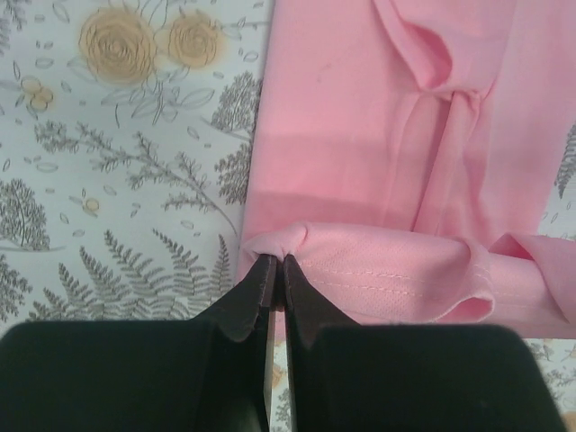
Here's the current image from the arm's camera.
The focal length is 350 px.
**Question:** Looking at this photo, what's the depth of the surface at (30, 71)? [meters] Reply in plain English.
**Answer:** The camera is separated from the surface at (30, 71) by 0.188 m.

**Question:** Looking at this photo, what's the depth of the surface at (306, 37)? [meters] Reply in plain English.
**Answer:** The camera is separated from the surface at (306, 37) by 0.209 m.

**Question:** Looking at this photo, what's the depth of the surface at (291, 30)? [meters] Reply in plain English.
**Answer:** The camera is separated from the surface at (291, 30) by 0.206 m.

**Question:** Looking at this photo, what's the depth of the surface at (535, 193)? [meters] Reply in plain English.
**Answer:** The camera is separated from the surface at (535, 193) by 0.272 m.

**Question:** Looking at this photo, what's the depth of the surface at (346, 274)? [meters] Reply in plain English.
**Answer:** The camera is separated from the surface at (346, 274) by 0.161 m.

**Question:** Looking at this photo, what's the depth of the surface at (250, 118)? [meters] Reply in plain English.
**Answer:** The camera is separated from the surface at (250, 118) by 0.219 m.

